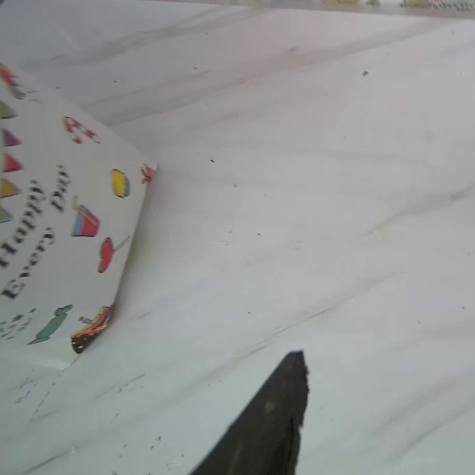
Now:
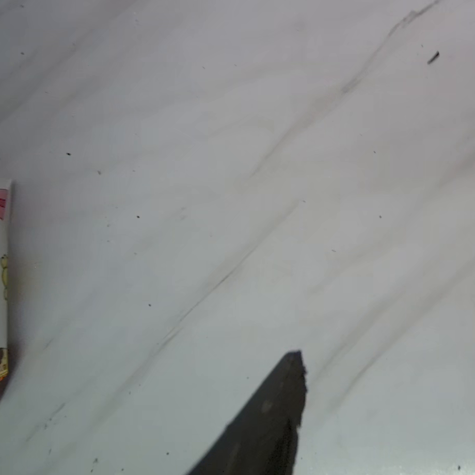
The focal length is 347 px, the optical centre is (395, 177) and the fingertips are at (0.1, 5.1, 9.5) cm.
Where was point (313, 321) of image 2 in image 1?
[388, 376]
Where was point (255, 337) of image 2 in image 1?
[336, 372]
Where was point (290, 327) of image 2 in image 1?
[368, 374]
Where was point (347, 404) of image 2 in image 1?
[404, 460]
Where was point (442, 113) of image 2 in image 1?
out of view
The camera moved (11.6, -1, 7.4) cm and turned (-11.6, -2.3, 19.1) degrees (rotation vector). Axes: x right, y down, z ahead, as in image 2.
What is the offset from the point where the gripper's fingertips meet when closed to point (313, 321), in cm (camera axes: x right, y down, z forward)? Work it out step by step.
Match in image 1: (388, 376)
Lens distortion: small
With the camera's turn undone = (388, 376) rotated by (11.6, 2.3, -19.1) degrees = (451, 283)
Shift in x = 451 - 313 = 138 px
Pixels from centre = 451 - 395 = 56 px
Depth = (focal length × move right - pixels from centre × move ahead) / shift = (347 × 11.6 - 56 × 7.4) / 138 = (4025.2 - 414.4) / 138 = 3610.8 / 138 = 26.2 cm
Right of the camera ≈ -6.2 cm
Down from the camera ≈ 10.2 cm
Offset = (right, down, depth) - fingertips = (-6.2, 10.2, 26.2) - (0.1, 5.1, 9.5) = (-6.3, 5.1, 16.7) cm
Between the fingers? no
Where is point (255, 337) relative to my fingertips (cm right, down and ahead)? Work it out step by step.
Match in image 1: (336, 372)
Lens distortion: small
With the camera's turn undone = (336, 372) rotated by (11.6, 2.3, -19.1) degrees = (404, 294)
Shift in x = 404 - 255 = 149 px
Pixels from centre = 404 - 395 = 9 px
Depth = (focal length × move right - pixels from centre × move ahead) / shift = (347 × 11.6 - 9 × 7.4) / 149 = (4025.2 - 66.6) / 149 = 3958.6 / 149 = 26.6 cm
Right of the camera ≈ -10.7 cm
Down from the camera ≈ 11.5 cm
Offset = (right, down, depth) - fingertips = (-10.7, 11.5, 26.6) - (0.1, 5.1, 9.5) = (-10.8, 6.4, 17.1) cm
Between the fingers? no
